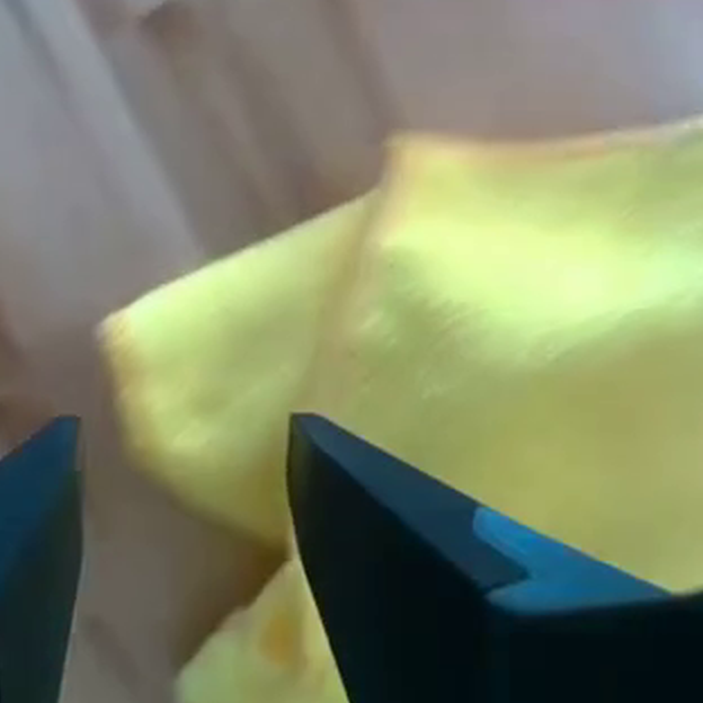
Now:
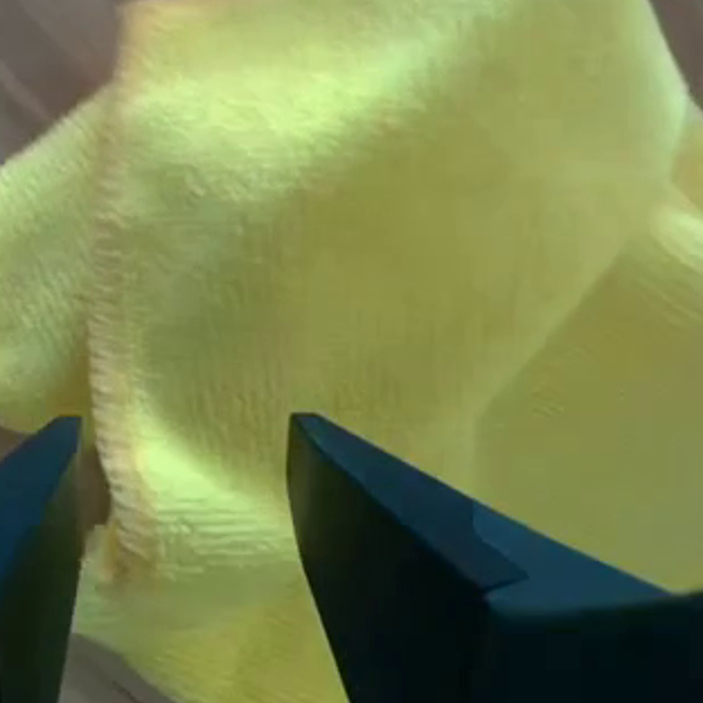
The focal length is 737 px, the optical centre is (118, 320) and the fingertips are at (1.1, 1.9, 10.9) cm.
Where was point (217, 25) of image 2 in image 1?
[488, 184]
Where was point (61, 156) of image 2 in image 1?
[303, 261]
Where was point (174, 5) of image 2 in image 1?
[446, 152]
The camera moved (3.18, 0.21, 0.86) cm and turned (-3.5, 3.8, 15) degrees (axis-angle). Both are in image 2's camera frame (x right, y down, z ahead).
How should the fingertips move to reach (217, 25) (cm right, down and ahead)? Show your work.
Match in image 1: (488, 184)
Lens distortion: small
Without the rotation = (488, 184) rotated by (3.5, -3.8, -15) degrees = (382, 58)
Parallax in x = 382 − 217 = 165 px
Pixels from centre = 382 − 118 = 264 px
Depth = (focal length × move right − pixels from centre × move ahead) ÷ parallax = (737 × 3.18 − 264 × 0.86) ÷ 165 = (2343.66 − 227.04) ÷ 165 = 2116.62 ÷ 165 = 12.8 cm
Right of the camera = (x − centre x) × depth ÷ focal length = (217 − 118) × 12.8 ÷ 737 = 1.7 cm
Down from the camera = (y − centre y) × depth ÷ focal length = (25 − 320) × 12.8 ÷ 737 = -5.1 cm
From the fingertips = (right, down, depth) − fingertips = (1.7, -5.1, 12.8) − (1.1, 1.9, 10.9) = (0.6, -7.0, 1.9) cm
Is that point where the fingertips would close? no
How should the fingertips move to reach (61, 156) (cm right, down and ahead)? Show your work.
Match in image 1: (303, 261)
Lens distortion: small
Without the rotation = (303, 261) rotated by (3.5, -3.8, -15) degrees = (227, 178)
Parallax in x = 227 − 61 = 166 px
Pixels from centre = 227 − 118 = 109 px
Depth = (focal length × move right − pixels from centre × move ahead) ÷ parallax = (737 × 3.18 − 109 × 0.86) ÷ 166 = (2343.66 − 93.74) ÷ 166 = 2249.92 ÷ 166 = 13.6 cm
Right of the camera = (x − centre x) × depth ÷ focal length = (61 − 118) × 13.6 ÷ 737 = -1.1 cm
Down from the camera = (y − centre y) × depth ÷ focal length = (156 − 320) × 13.6 ÷ 737 = -3.0 cm
From the fingertips = (right, down, depth) − fingertips = (-1.1, -3.0, 13.6) − (1.1, 1.9, 10.9) = (-2.2, -4.9, 2.7) cm
Is that point where the fingertips would close? no
